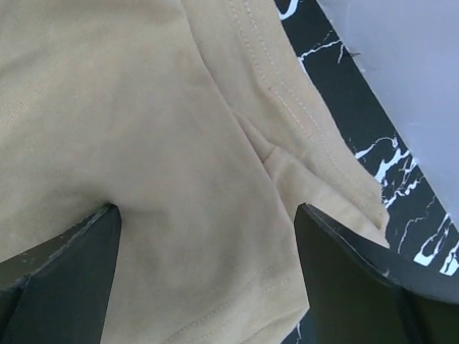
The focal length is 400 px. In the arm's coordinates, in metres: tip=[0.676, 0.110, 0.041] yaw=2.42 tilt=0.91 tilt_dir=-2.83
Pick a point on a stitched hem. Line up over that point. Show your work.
Stitched hem: pixel (198, 323)
Going straight down, the gripper lands at: (190, 205)
Error right in the image ≈ 0.006 m
Error up in the image ≈ -0.054 m
Image right, in the arm's axes = (cos(yaw), sin(yaw)) = (cos(2.42), sin(2.42)) = (-0.751, 0.661)
Image up, in the arm's axes = (-sin(yaw), cos(yaw)) = (-0.661, -0.751)
Move = error right × image right + error up × image up = 0.006 × (-0.751, 0.661) + (-0.054) × (-0.661, -0.751) = (0.031, 0.045) m
Target = tip + move = (0.676, 0.110) + (0.031, 0.045) = (0.707, 0.155) m
Distance to move = √(0.031² + 0.045²) = 0.055 m
Lined up before the move (within 0.02 m)? 0.055 ≥ 0.02, so no
